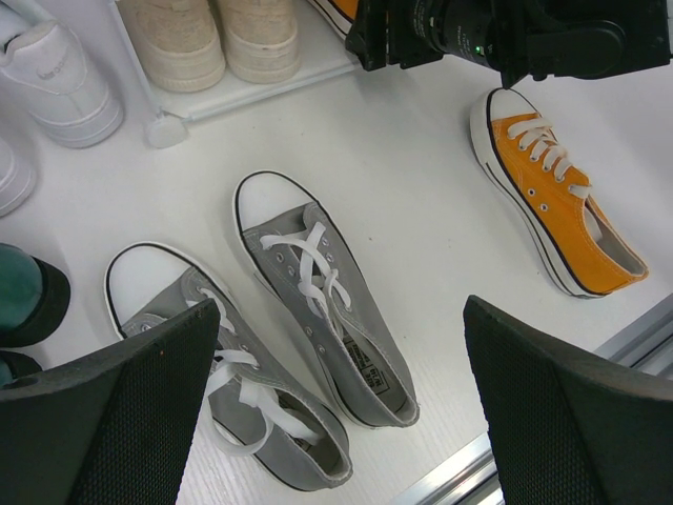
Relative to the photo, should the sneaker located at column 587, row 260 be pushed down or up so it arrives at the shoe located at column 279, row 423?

down

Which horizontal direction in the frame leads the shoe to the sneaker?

right

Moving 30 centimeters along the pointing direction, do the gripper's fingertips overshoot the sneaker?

yes

